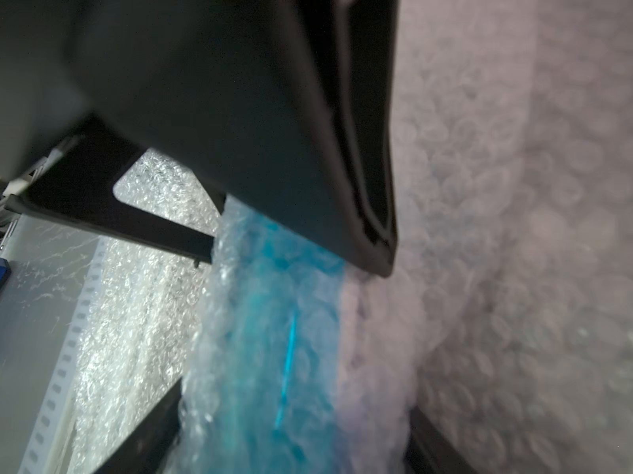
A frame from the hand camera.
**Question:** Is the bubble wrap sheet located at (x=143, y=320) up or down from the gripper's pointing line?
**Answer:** Down.

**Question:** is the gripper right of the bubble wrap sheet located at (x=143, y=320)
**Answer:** Yes.

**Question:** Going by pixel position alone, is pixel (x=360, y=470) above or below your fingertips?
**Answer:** Below.

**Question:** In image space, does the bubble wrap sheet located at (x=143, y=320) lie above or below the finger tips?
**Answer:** Above.

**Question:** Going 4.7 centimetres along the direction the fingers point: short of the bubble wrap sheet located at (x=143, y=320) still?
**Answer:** Yes.

